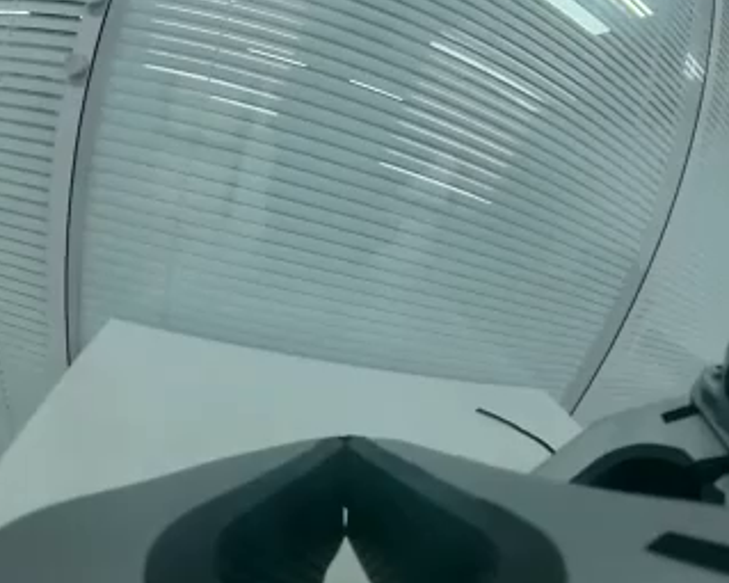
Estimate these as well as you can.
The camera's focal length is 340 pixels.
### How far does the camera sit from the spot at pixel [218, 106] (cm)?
38.2 cm

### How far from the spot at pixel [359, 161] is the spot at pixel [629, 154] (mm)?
531 mm

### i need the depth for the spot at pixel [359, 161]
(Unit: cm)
45.3 cm

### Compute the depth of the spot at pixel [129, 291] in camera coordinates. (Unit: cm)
44.9 cm

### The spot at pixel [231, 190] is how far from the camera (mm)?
430 mm

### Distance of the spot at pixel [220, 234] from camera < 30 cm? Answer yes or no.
No

